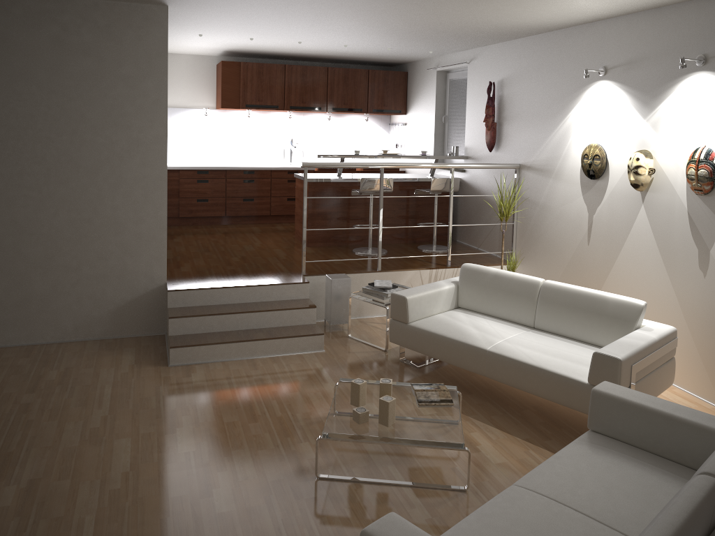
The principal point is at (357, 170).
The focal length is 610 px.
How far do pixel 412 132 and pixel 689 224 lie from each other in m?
4.90

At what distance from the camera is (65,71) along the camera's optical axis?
16.1ft

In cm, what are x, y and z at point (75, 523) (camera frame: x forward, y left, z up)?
(278, 128, -161)

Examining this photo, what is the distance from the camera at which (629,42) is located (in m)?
4.92

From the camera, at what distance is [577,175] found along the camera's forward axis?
18.0 feet

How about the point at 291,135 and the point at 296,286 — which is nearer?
the point at 296,286

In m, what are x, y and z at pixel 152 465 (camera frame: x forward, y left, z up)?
(3.27, 1.09, -1.58)

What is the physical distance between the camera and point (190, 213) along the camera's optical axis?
8.19 meters

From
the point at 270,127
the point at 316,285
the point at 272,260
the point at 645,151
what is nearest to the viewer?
the point at 645,151

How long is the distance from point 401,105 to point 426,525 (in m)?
6.77

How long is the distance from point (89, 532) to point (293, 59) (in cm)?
707

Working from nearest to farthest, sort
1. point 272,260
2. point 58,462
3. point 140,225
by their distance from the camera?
point 58,462
point 140,225
point 272,260

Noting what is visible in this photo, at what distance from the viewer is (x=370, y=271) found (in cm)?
589

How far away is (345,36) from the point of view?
6.56m

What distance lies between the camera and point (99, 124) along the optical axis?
5.00 meters

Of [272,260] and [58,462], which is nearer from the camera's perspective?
[58,462]

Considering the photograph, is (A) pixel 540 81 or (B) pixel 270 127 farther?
(B) pixel 270 127

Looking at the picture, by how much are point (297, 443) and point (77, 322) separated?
2.52m

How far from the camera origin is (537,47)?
6078 millimetres

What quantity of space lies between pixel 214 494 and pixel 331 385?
1.41 metres

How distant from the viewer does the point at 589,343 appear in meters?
4.19

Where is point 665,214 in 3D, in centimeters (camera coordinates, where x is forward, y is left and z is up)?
(457, -230, -33)

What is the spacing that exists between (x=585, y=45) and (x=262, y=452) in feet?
13.8
